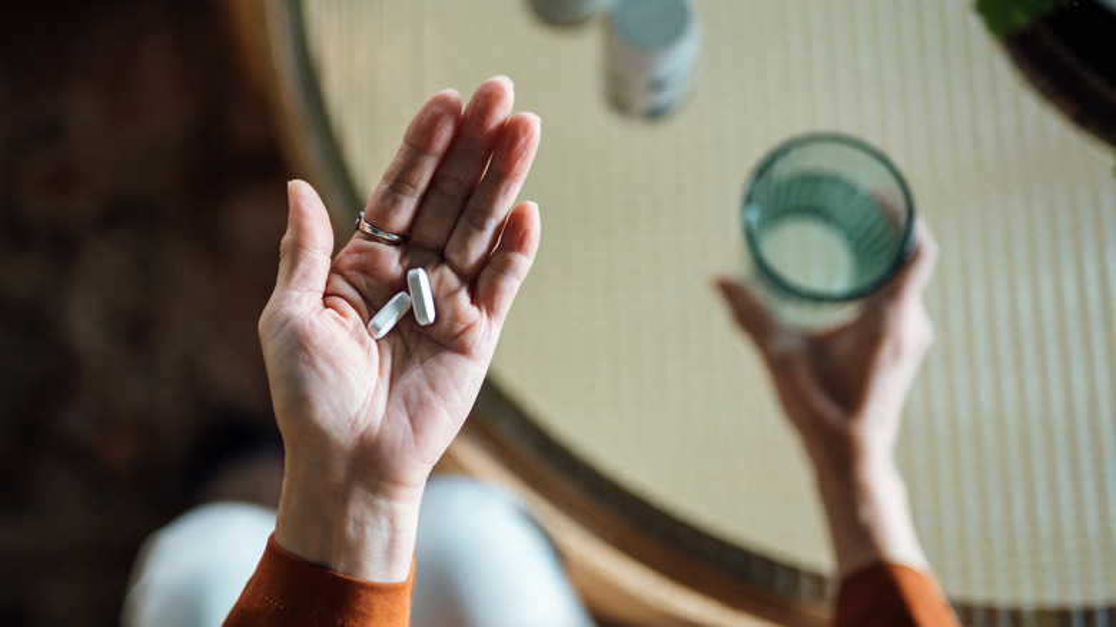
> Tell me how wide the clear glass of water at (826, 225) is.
3.1 inches
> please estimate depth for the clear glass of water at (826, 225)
22.0 inches
